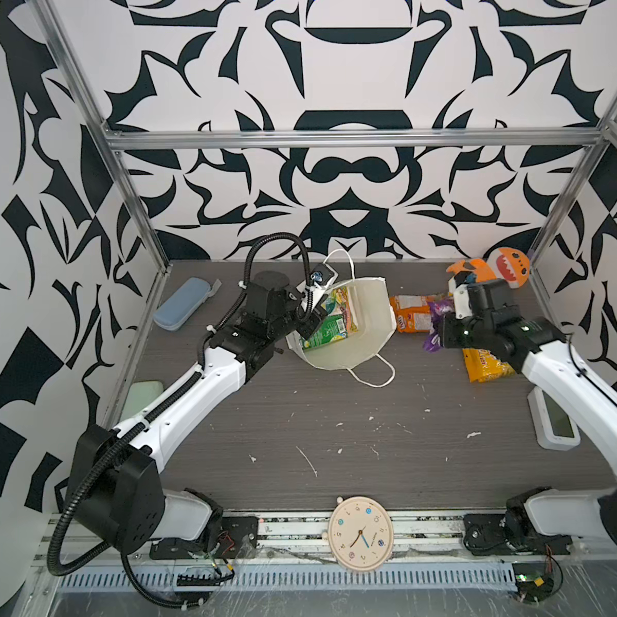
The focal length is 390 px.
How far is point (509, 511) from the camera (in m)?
0.69
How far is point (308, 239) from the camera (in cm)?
121.8
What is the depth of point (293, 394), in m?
0.95
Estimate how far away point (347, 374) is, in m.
0.78
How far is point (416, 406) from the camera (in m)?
0.94
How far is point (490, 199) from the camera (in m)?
1.12
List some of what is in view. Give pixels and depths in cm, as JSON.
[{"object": "round wooden clock", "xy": [355, 522], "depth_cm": 74.9}]
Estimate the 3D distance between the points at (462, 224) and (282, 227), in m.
0.55
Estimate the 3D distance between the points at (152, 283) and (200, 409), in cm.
86.6
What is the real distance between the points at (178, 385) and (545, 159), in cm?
102.8
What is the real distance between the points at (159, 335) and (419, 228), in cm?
80.9
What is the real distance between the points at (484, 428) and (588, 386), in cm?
42.9
